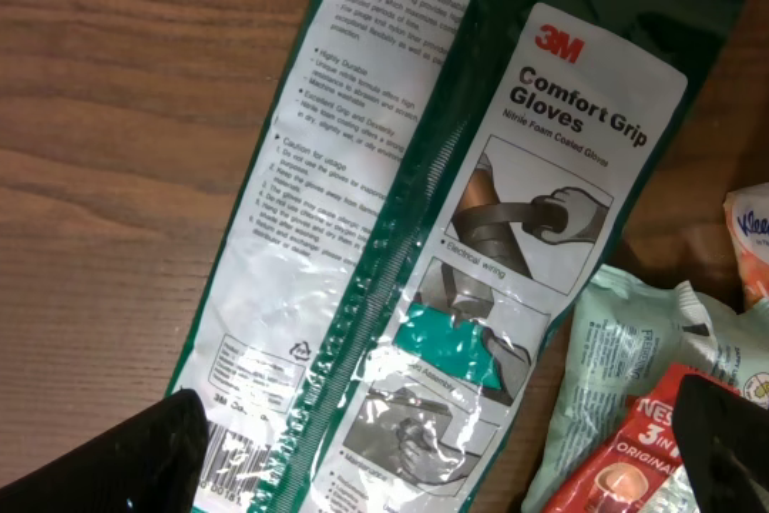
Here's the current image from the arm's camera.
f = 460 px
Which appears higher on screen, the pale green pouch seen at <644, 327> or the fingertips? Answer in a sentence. The pale green pouch seen at <644, 327> is higher in the image.
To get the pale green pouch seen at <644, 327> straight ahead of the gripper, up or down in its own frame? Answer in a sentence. In gripper coordinates, pointing straight at the pale green pouch seen at <644, 327> requires the gripper to move down.
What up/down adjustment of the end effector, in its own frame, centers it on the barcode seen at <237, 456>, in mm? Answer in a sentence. The up/down offset of the barcode seen at <237, 456> from the tool axis, in the tool frame, is 82 mm down.
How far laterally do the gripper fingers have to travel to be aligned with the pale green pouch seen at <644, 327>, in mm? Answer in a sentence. In the left-right direction, the pale green pouch seen at <644, 327> is displaced from the claw by 77 mm to the right.
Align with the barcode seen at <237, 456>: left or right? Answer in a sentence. In the photo, the barcode seen at <237, 456> is found to the left of the gripper.
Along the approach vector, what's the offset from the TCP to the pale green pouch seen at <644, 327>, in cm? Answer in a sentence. The axial distance from the jaws to the pale green pouch seen at <644, 327> is 7.0 cm.
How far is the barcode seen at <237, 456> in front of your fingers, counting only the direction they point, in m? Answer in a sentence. The barcode seen at <237, 456> lies ahead of the gripper tips, along the gripper axis, by 0.064 m.
